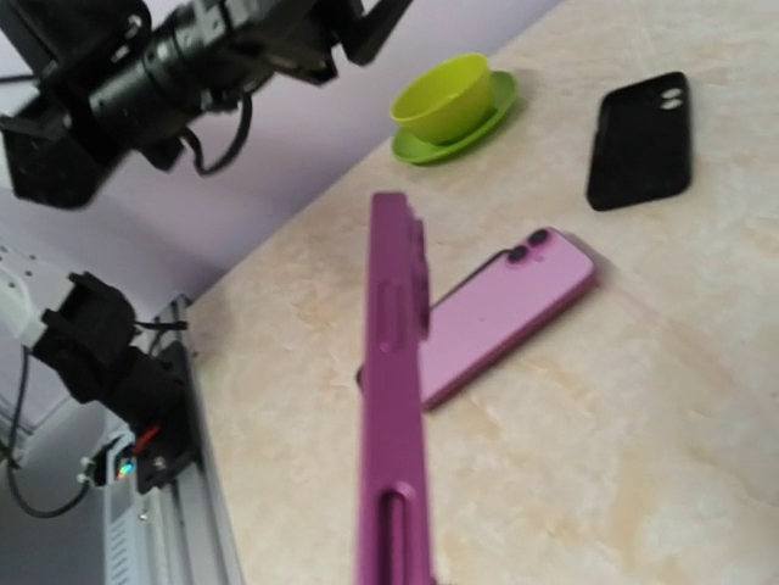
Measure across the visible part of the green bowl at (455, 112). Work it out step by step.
True size ≈ 9.9 cm
Edge pixels: (407, 131), (490, 73)
Size in pixels = sqrt((490 - 407)^2 + (131 - 73)^2) = 101 px
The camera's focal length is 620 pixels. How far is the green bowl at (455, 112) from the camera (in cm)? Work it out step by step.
Depth = focal length * true size / size in pixels = 620 * 9.9 / 101 = 60.8 cm
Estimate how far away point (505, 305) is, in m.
0.388
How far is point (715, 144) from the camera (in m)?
0.404
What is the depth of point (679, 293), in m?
0.338
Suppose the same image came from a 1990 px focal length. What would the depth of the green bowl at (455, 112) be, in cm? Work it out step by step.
Depth = focal length * true size / size in pixels = 1990 * 9.9 / 101 = 195.1 cm
